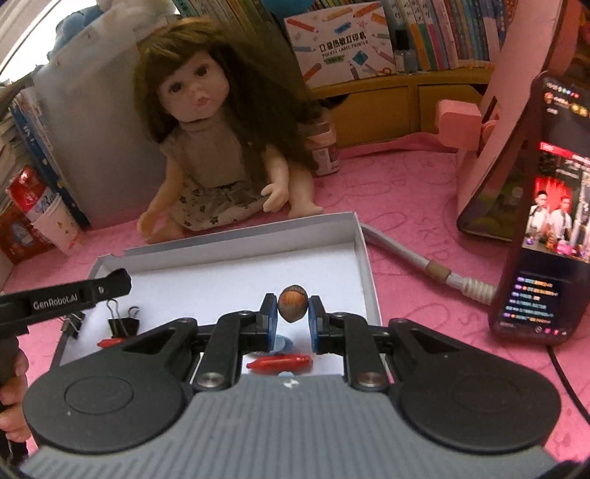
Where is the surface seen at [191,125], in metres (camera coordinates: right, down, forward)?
(-0.099, -0.110, 0.247)

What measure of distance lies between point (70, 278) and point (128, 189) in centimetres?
17.6

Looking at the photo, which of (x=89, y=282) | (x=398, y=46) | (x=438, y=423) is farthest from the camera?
(x=398, y=46)

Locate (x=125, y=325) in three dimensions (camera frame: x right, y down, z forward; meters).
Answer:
(-0.159, 0.086, 0.218)

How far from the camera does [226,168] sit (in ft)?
0.916

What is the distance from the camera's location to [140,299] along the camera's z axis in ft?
0.833

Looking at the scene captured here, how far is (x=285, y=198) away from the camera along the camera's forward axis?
0.804ft

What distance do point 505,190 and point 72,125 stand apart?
549mm

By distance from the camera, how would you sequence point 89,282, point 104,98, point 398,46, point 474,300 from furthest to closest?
point 104,98 > point 398,46 > point 474,300 > point 89,282

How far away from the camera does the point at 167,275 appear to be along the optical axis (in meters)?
0.269

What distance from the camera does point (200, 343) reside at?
8.5 cm

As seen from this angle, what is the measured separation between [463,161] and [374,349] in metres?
0.230

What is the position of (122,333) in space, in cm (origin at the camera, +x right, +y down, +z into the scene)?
(-16.1, 9.4, 21.6)

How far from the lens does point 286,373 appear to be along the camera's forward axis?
0.168 m

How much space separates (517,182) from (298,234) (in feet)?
0.609

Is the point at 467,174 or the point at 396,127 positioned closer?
the point at 467,174

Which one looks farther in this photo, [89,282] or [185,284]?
[185,284]

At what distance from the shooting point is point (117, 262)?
278 millimetres

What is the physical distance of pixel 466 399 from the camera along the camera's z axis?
43 millimetres

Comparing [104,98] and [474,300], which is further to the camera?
[104,98]

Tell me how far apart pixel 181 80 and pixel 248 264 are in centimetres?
18.1

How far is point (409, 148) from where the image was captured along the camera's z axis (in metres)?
0.315

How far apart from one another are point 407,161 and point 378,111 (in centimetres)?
7.3
